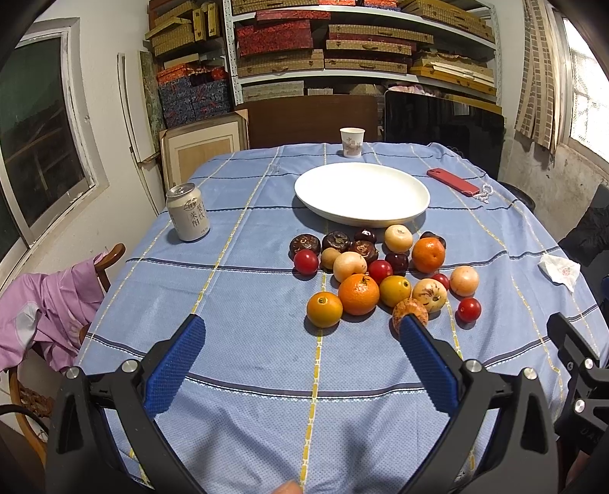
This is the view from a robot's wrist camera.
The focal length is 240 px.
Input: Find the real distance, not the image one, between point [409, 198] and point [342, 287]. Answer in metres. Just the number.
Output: 0.281
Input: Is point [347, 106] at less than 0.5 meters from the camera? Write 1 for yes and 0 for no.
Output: 0
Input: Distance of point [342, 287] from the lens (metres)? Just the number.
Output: 0.250
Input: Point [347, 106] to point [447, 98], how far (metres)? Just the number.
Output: 0.736
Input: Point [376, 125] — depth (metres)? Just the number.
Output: 1.318
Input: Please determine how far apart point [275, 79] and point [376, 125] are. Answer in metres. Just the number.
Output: 0.707
